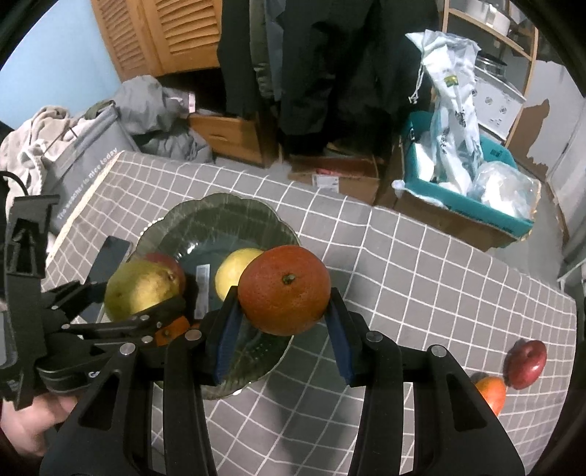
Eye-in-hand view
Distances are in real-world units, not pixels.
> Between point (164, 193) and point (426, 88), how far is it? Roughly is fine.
25 in
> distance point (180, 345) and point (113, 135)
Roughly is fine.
23 in
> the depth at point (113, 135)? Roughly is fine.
15 in
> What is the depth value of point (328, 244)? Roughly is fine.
11 in
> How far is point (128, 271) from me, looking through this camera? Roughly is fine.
6 in
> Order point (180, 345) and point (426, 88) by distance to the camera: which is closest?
Point (180, 345)
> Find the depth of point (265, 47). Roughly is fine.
14 in
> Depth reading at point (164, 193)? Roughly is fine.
14 in
